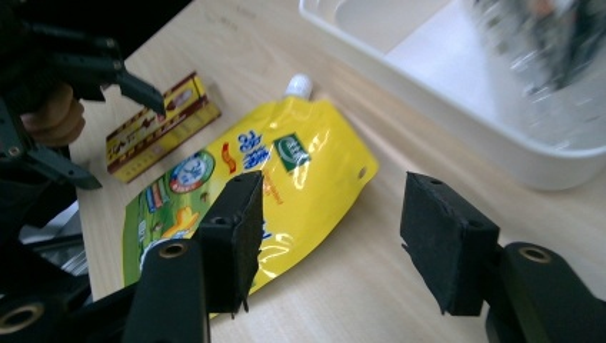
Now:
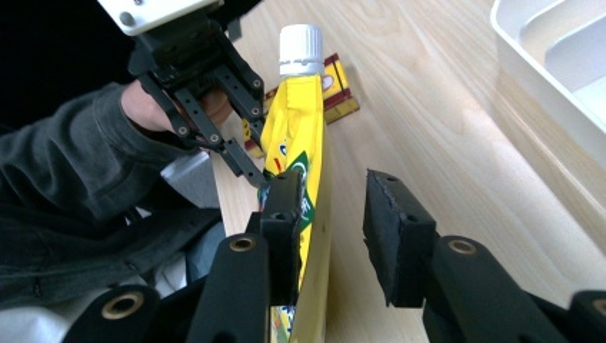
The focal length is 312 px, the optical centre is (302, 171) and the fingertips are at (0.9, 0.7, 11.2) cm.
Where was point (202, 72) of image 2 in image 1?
[28, 69]
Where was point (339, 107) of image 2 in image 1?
[200, 114]
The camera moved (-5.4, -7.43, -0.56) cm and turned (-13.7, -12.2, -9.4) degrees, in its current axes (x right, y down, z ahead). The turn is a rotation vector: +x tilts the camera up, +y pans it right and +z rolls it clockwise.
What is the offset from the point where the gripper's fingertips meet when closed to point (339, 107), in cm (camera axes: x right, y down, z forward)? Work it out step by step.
Match in image 1: (200, 114)
Lens distortion: small
With the camera's turn undone = (200, 114) rotated by (13.7, 12.2, 9.4) degrees = (282, 25)
Disparity in y = 25 - 107 = -82 px
Pixels from centre = 25 - 171 = -146 px
Depth = (focal length * move down - pixels from centre * move ahead) / disparity = (312 * (-7.43) - (-146) * (-0.56)) / (-82) = (-2318.16 - 81.76) / (-82) = -2399.92 / (-82) = 29.3 cm
Right of the camera = (x - centre x) * depth / focal length = (339 - 302) * 29.3 / 312 = 3.5 cm
Down from the camera = (y - centre y) * depth / focal length = (107 - 171) * 29.3 / 312 = -6.0 cm
Offset = (right, down, depth) - fingertips = (3.5, -6.0, 29.3) - (0.9, 0.7, 11.2) = (2.6, -6.7, 18.1) cm
If I closed now, would that point be between the fingertips? no
